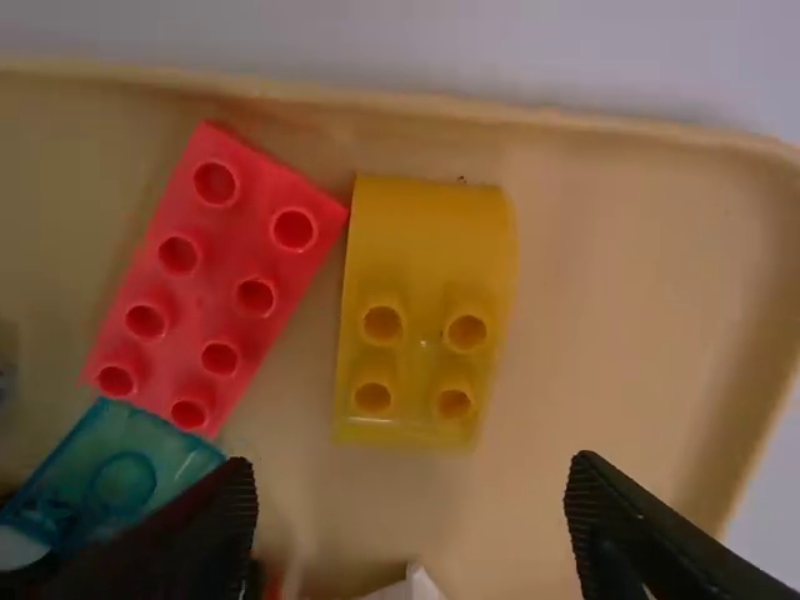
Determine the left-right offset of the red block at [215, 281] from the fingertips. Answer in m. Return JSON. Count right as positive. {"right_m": -0.040}
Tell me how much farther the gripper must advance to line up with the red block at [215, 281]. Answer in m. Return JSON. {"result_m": 0.020}
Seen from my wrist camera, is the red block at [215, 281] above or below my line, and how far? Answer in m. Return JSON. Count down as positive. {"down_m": -0.034}
